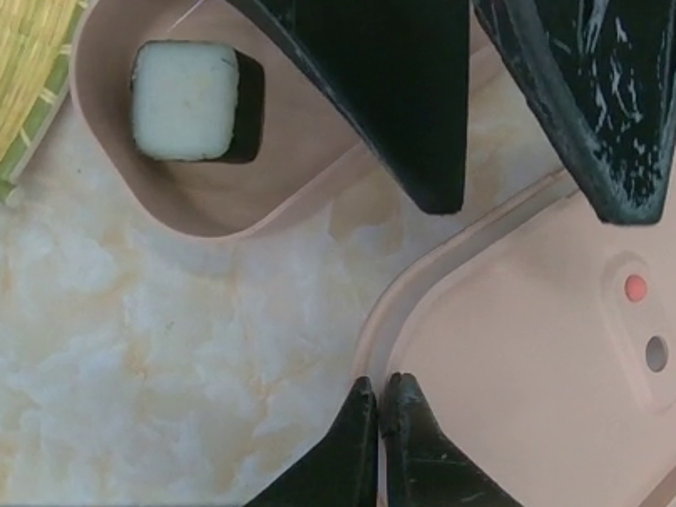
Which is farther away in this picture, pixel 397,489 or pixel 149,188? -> pixel 149,188
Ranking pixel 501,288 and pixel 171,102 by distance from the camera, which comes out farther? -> pixel 171,102
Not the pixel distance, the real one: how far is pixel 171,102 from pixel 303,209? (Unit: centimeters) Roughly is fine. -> 6
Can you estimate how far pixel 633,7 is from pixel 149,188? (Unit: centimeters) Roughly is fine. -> 20
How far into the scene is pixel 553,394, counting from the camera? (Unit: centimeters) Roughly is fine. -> 17
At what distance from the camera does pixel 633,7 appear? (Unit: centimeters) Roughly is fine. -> 12
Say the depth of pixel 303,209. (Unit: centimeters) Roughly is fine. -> 29
